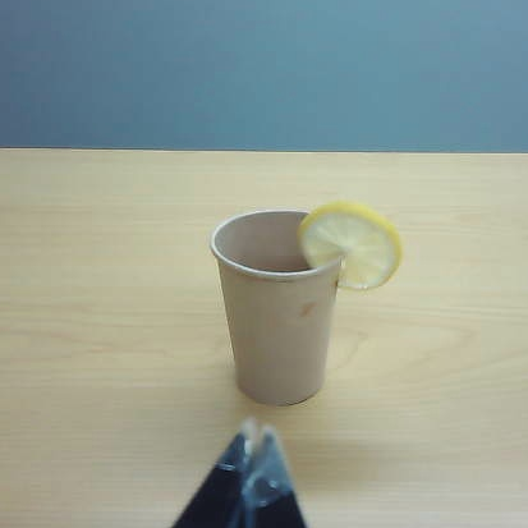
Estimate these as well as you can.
Right now, the tumbler at (278, 310) is 197 millimeters from the gripper tips.
